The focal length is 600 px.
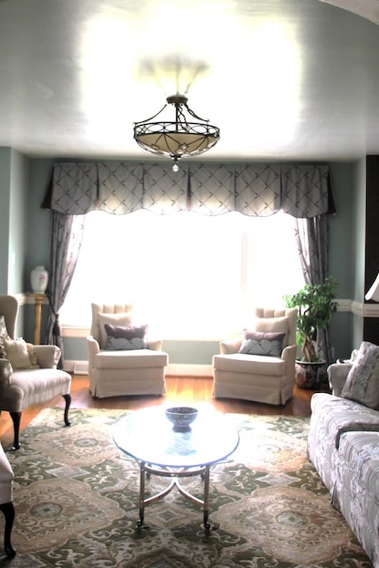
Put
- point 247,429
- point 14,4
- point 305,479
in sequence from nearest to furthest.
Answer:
point 14,4 < point 305,479 < point 247,429

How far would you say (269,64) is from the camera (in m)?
3.42

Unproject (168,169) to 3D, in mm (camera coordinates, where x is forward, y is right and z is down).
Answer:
(7228, -256, -1403)

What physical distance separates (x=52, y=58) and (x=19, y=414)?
8.81 feet

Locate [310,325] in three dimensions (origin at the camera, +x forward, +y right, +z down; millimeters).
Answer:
(6893, 1355, 454)

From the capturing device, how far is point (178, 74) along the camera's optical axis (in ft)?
12.0

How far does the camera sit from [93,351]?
627cm

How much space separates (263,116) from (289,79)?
1.12m

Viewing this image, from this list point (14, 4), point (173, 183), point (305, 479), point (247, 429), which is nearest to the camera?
point (14, 4)

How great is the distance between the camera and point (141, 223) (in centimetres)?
751

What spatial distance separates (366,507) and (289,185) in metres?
4.71

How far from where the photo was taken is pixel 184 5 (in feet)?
8.46

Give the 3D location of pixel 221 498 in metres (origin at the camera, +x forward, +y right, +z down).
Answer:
(3.96, 0.20, 1.36)

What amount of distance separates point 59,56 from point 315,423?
3.03m

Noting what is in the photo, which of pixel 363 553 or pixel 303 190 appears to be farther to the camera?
pixel 303 190

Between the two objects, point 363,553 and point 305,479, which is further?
point 305,479

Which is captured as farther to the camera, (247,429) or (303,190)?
(303,190)

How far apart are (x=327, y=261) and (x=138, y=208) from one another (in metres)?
2.38

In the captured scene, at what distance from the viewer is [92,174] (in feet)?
23.7

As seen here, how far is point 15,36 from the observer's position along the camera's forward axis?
2.96 metres

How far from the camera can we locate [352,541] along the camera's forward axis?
343 centimetres

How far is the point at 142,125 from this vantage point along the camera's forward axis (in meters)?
3.96

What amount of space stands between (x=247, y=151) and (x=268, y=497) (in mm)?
3905
